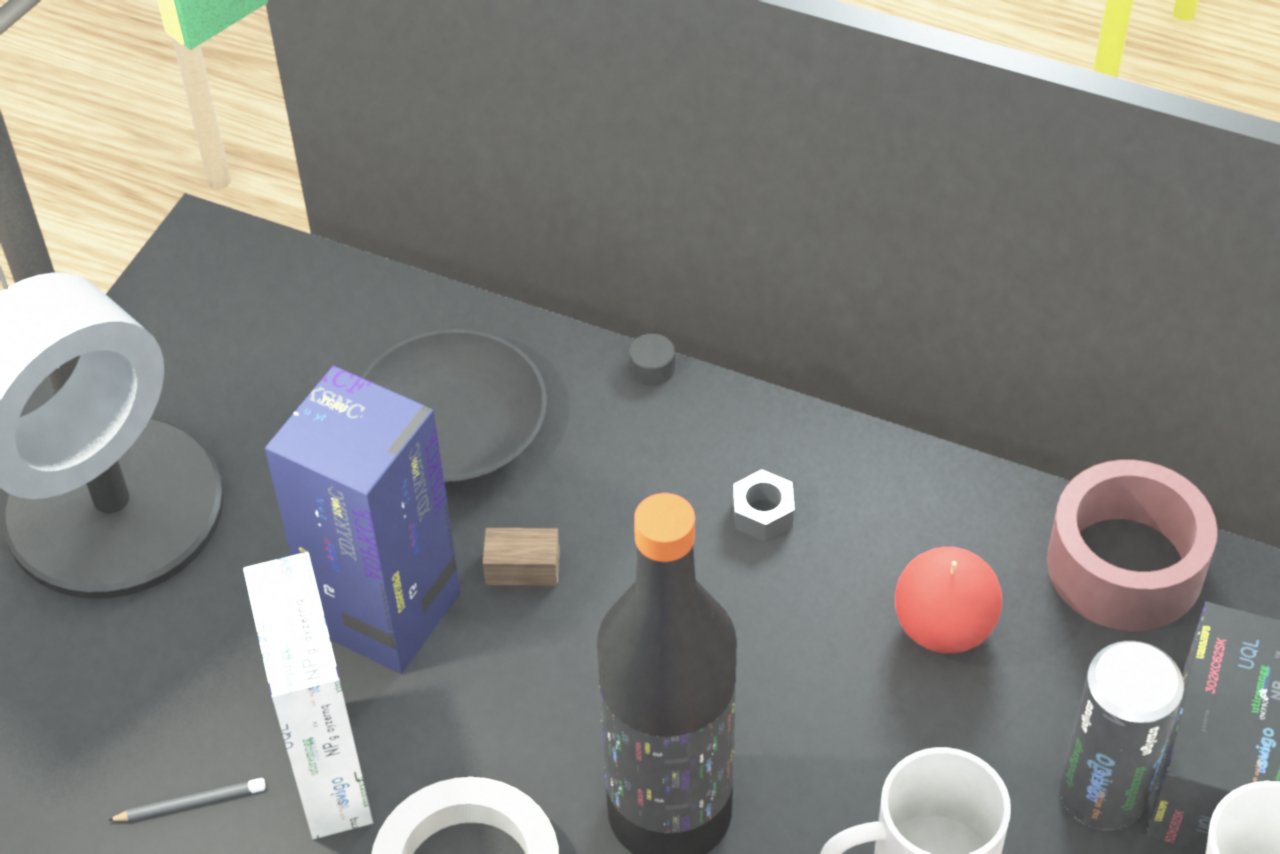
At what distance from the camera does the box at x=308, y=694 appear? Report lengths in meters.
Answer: It's roughly 1.23m from the lens.
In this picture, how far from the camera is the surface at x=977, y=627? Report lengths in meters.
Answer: Depth: 1.38m.
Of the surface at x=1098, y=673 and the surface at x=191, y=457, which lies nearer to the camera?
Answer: The surface at x=1098, y=673, I think.
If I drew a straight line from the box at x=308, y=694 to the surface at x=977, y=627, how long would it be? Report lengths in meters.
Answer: Straight line: 0.42m.
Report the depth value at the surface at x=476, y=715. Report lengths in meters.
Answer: Somewhere near 1.40m.
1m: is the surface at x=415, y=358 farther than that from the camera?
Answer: yes
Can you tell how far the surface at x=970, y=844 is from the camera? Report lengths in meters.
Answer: Somewhere near 1.33m.
